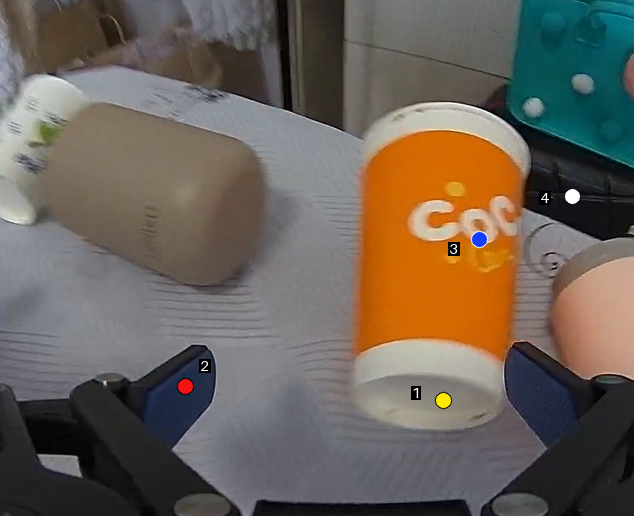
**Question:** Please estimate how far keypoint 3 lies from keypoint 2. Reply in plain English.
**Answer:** Somewhere around 13.4 centimetres.

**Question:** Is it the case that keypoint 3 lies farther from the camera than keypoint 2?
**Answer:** yes

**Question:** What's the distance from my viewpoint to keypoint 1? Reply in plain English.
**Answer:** Somewhere near 19.9 centimetres.

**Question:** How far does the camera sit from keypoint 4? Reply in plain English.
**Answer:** 61.9 centimetres, roughly.

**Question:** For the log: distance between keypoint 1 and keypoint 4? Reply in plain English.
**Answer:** Approximately 51.7 centimetres.

